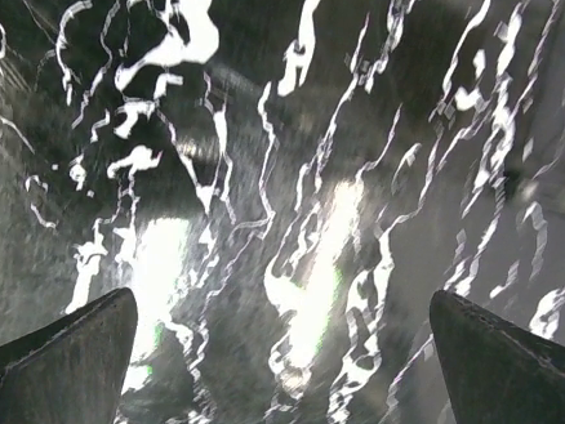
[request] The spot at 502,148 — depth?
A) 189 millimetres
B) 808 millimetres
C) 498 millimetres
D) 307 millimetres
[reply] D
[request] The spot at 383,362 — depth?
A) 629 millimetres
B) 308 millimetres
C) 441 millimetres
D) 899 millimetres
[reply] B
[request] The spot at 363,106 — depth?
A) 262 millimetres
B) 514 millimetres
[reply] A
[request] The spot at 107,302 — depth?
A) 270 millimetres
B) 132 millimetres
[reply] B
